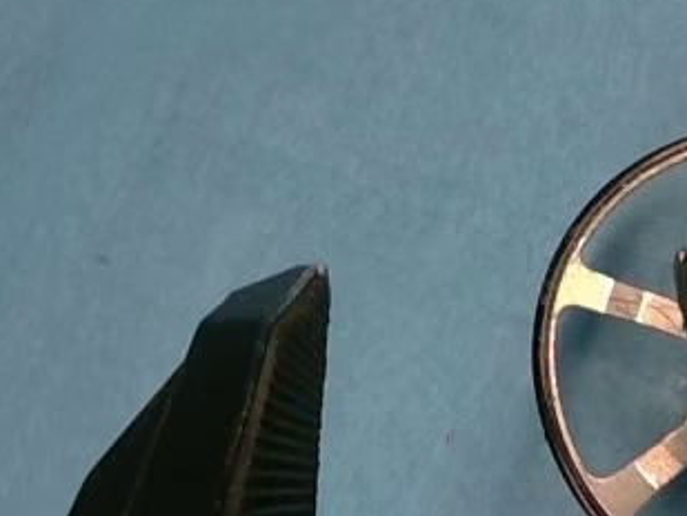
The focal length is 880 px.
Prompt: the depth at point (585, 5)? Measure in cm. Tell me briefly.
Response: The camera is separated from point (585, 5) by 22.5 cm.

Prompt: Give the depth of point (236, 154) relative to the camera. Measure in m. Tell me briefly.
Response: From the lens, point (236, 154) is about 0.268 m away.

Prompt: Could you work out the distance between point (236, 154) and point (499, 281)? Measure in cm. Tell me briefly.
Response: The real-world distance between point (236, 154) and point (499, 281) is approximately 9.6 cm.

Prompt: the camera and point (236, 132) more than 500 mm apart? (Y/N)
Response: N

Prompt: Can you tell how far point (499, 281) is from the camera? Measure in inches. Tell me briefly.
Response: In this image, the depth of point (499, 281) is roughly 8.4 in.

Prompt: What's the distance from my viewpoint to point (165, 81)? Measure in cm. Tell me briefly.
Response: Looking through the camera, point (165, 81) is about 29.2 cm away.

